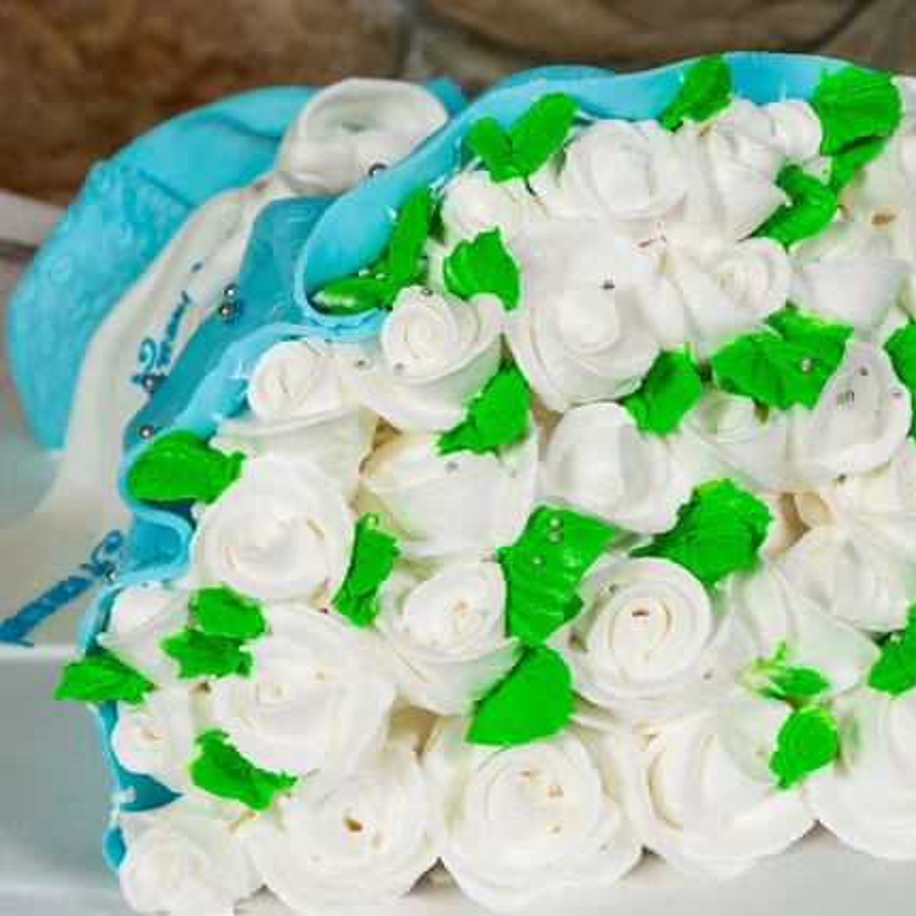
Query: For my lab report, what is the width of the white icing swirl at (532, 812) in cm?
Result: 5.2
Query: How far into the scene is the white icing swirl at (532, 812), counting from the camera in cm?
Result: 64.7
